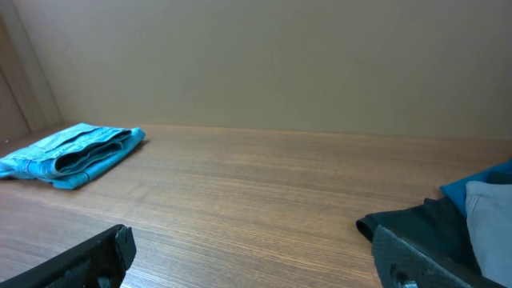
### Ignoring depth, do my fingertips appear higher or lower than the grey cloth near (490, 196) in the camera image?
In the camera image, the fingertips appear lower than the grey cloth near (490, 196).

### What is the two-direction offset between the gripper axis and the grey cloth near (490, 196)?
The sideways and vertical offset from the gripper's axis to the grey cloth near (490, 196) is 300 millimeters to the right and 127 millimeters down.

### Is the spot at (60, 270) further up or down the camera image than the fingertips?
The spot at (60, 270) is further down in the camera image.

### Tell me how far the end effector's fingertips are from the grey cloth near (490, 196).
The straight-line distance between the gripper tips and the grey cloth near (490, 196) is 383 millimeters.

